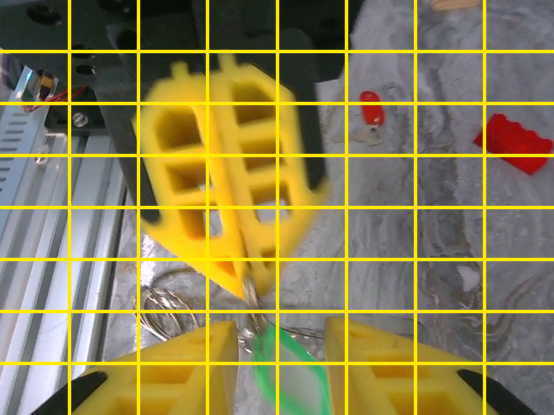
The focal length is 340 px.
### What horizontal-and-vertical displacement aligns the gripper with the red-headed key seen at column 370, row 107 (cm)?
right 9.9 cm, then up 1.5 cm

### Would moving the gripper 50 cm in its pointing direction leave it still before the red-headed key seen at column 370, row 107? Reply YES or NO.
NO

